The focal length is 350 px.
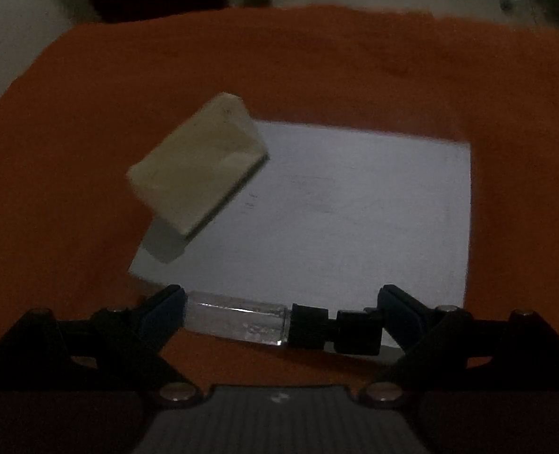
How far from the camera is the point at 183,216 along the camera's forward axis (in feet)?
1.205

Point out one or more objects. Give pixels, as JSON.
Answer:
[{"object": "clear vial", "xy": [236, 317]}]

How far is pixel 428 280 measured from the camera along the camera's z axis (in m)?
0.304

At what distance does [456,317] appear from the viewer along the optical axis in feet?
0.291

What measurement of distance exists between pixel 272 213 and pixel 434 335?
0.297 metres

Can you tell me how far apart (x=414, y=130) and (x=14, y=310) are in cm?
67.1

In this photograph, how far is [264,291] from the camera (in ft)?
1.091

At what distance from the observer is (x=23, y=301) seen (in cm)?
44.3

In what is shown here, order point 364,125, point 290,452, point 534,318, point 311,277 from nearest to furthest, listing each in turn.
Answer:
point 290,452 < point 534,318 < point 311,277 < point 364,125

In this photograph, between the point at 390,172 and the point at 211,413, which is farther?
the point at 390,172

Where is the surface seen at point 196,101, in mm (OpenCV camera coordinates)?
(-143, -215, 564)

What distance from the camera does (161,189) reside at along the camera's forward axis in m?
0.358

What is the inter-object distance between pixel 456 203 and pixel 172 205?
300 mm

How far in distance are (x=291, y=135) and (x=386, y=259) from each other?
0.633 feet

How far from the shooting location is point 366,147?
38.8cm

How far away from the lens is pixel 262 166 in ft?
1.320

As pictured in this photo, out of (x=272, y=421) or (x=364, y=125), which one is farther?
(x=364, y=125)

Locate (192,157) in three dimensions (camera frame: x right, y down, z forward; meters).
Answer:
(-0.094, -0.075, 0.367)
